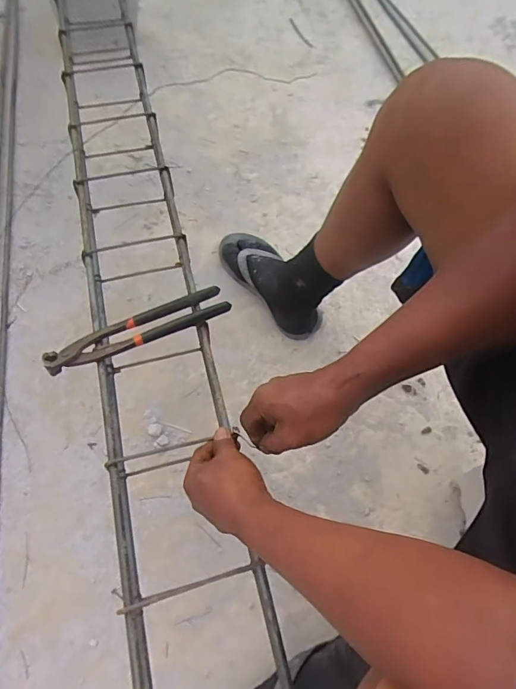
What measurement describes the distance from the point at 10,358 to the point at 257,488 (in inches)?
23.28

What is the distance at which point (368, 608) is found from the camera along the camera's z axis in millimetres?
263

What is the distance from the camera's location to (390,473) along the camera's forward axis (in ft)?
2.34

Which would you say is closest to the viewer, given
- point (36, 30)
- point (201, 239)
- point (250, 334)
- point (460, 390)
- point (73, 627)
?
point (460, 390)

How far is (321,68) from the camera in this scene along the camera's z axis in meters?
1.22

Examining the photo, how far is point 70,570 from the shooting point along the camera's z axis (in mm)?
628

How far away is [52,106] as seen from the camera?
3.721 ft

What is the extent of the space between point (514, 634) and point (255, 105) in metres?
1.18

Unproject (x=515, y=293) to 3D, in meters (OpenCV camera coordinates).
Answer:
(0.190, -0.038, 0.332)

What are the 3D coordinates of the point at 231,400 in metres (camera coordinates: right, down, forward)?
(-0.045, 0.096, 0.770)

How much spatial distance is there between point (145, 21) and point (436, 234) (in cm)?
130.2

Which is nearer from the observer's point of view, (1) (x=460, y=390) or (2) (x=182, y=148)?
(1) (x=460, y=390)

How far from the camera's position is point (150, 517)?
66.1 cm

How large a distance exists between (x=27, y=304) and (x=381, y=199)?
2.154 feet

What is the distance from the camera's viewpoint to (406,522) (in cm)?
67.4

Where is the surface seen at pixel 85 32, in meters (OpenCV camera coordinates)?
(-0.397, -0.716, 1.032)

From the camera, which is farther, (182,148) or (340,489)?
(182,148)

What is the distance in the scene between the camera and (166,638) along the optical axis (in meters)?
0.59

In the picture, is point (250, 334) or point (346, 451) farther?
point (250, 334)

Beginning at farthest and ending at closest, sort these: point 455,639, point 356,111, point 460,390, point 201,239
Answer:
1. point 356,111
2. point 201,239
3. point 460,390
4. point 455,639

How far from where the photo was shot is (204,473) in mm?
419

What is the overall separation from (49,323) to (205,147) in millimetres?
555

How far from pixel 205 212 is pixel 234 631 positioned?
773 mm
